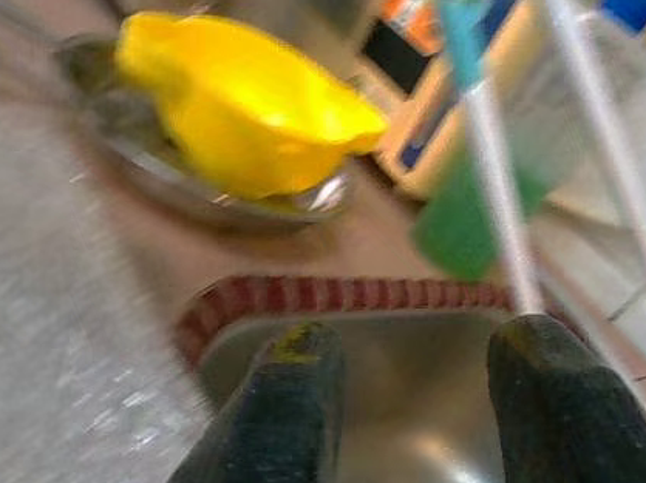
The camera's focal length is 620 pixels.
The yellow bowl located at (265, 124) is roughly 12cm across.
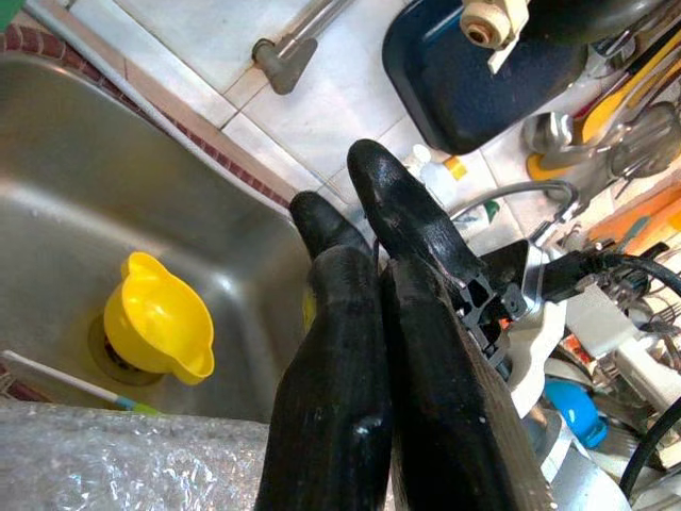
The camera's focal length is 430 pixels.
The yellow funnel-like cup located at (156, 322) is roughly 12cm across.
